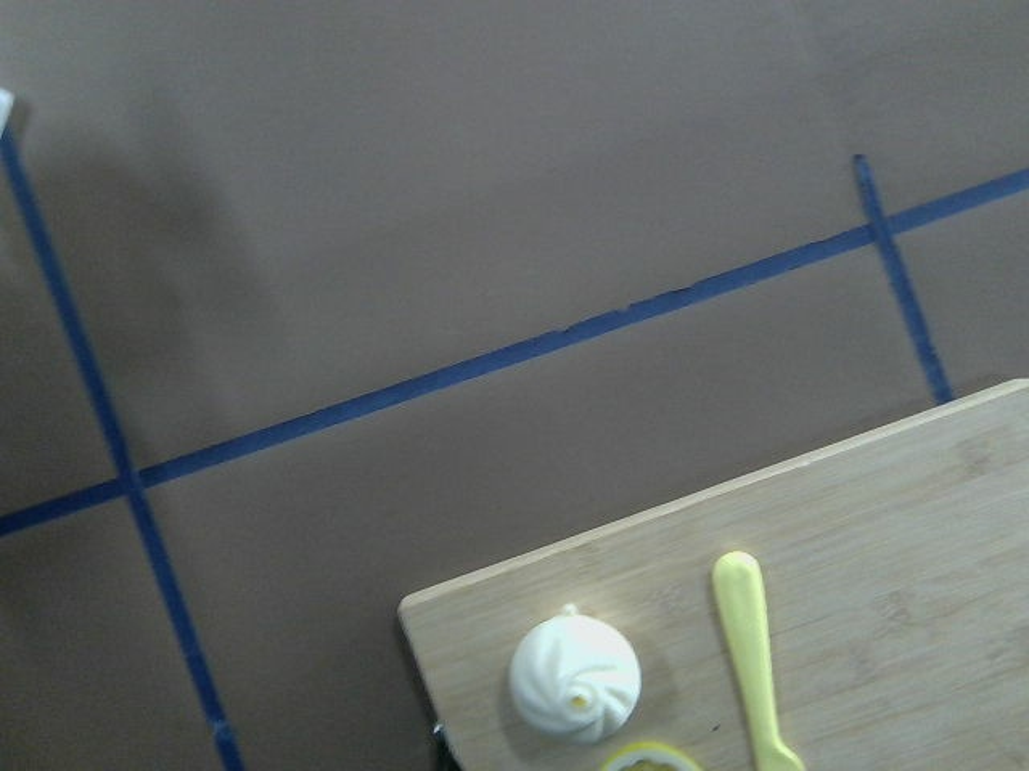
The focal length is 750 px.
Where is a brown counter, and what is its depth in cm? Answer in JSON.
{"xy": [483, 193], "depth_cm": 37.7}
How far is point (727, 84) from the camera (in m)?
0.374
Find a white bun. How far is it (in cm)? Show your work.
Location: (576, 677)
Edges: (516, 648), (633, 709)
Span in pixels = sqrt((633 - 516)**2 + (709 - 648)**2) = 132 px
Physical span ~ 6.0 cm
Distance = focal length * physical span / span in pixels = 750 * 6.0 / 132 = 34.1 cm
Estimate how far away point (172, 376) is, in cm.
38.1
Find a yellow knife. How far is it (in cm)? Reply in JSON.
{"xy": [750, 643], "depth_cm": 35.7}
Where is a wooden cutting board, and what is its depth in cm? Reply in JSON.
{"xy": [901, 546], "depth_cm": 35.7}
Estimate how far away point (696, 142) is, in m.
0.374
